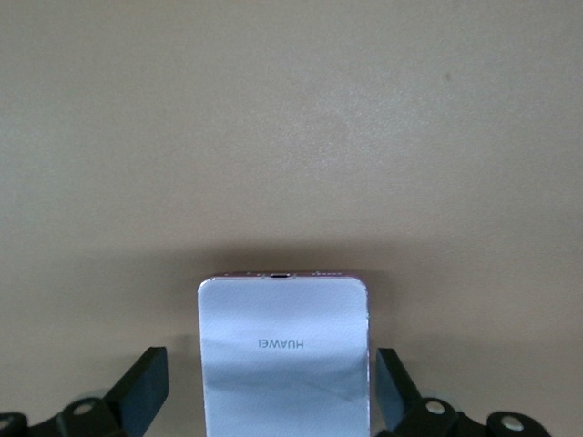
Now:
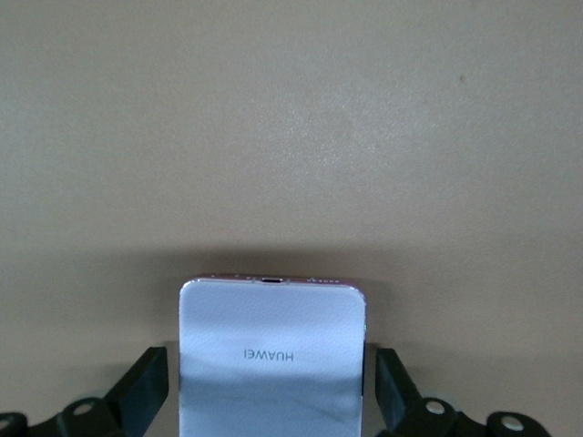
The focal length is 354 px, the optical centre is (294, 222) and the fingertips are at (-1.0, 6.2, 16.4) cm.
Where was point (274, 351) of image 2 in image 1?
[286, 340]
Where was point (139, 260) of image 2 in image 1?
[159, 263]
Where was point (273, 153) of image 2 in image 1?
[275, 158]
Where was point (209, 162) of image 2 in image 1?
[217, 170]
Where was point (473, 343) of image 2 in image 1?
[473, 326]
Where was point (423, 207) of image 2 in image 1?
[417, 200]
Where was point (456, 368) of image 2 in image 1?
[458, 350]
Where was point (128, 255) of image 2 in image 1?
[149, 259]
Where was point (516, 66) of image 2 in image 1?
[500, 61]
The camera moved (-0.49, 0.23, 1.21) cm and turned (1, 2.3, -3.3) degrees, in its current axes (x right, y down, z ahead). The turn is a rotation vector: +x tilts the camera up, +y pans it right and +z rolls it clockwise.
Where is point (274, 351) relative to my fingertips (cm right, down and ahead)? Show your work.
Match in image 1: (286, 340)
Lens distortion: small
Without the rotation = (286, 340) rotated by (-1, -2.3, 3.3) degrees = (265, 346)
Parallax in x = 265 - 274 = -9 px, too small to triangulate
Depth by eye ≈ 13.5 cm
Right of the camera = (x - centre x) × depth / focal length = (274 - 294) × 13.5 / 354 = -0.8 cm
Down from the camera = (y - centre y) × depth / focal length = (351 - 222) × 13.5 / 354 = 4.9 cm
Offset = (right, down, depth) - fingertips = (-0.8, 4.9, 13.5) - (-1.0, 6.2, 16.4) = (0.2, -1.3, -2.9) cm
If I closed now, would that point be between the fingertips? maybe
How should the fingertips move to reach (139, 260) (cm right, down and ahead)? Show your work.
Match in image 1: (159, 263)
Lens distortion: small
Without the rotation = (159, 263) rotated by (-1, -2.3, 3.3) degrees = (140, 262)
Parallax in y = 262 - 260 = 2 px, too small to triangulate
Depth by eye ≈ 15.1 cm
Right of the camera = (x - centre x) × depth / focal length = (139 - 294) × 15.1 / 354 = -6.6 cm
Down from the camera = (y - centre y) × depth / focal length = (260 - 222) × 15.1 / 354 = 1.6 cm
Offset = (right, down, depth) - fingertips = (-6.6, 1.6, 15.1) - (-1.0, 6.2, 16.4) = (-5.6, -4.6, -1.3) cm
If I closed now, would that point be between the fingertips? no
